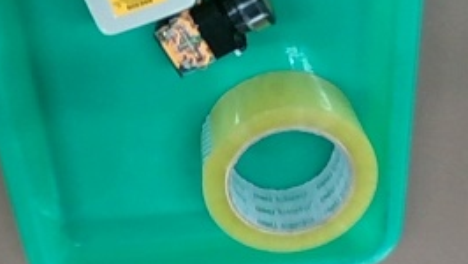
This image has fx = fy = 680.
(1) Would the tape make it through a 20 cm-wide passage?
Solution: Yes.
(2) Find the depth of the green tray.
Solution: About 45.4 cm.
